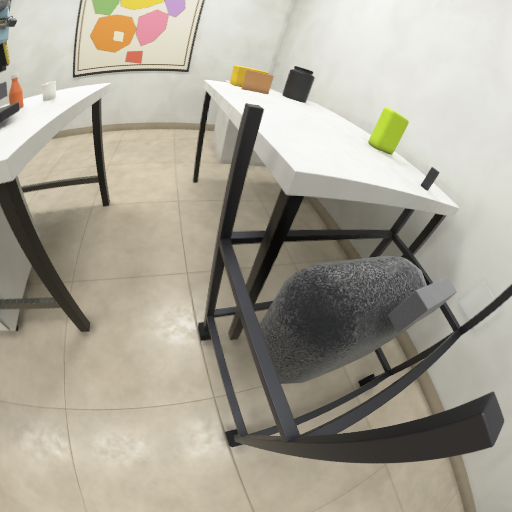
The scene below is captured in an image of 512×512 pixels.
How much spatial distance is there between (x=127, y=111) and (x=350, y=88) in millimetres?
2327

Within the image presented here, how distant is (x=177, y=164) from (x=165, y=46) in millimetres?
1460

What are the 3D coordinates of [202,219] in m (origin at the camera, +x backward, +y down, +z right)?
(-1.392, -0.226, -0.331)

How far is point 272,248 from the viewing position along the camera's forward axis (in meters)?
0.532

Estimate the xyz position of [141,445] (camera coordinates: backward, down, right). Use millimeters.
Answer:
(-540, 656, -396)

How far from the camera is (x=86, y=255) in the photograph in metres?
0.990

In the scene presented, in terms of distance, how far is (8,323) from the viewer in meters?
0.531

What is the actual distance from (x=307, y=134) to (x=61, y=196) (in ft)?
5.503

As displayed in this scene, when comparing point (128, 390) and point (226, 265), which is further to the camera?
point (128, 390)

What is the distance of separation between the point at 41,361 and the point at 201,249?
98.6 centimetres

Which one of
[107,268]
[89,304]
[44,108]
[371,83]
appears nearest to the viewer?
[44,108]

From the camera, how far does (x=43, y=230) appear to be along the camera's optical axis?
3.253ft

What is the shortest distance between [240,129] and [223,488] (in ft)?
3.367

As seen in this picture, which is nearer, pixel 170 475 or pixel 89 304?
pixel 170 475

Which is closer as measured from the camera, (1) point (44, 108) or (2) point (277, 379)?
(2) point (277, 379)

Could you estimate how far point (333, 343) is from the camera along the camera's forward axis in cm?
36.8

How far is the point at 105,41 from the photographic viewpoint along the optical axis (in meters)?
1.266

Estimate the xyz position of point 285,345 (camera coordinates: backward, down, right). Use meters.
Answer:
(-0.428, 0.175, 0.058)

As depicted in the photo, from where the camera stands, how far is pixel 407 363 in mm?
680

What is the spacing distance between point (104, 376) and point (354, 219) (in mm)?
1599

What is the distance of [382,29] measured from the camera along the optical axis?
2.637 ft

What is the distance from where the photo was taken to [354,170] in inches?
17.97

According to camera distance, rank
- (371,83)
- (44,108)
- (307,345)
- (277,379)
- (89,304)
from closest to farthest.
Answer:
(277,379) → (307,345) → (44,108) → (89,304) → (371,83)
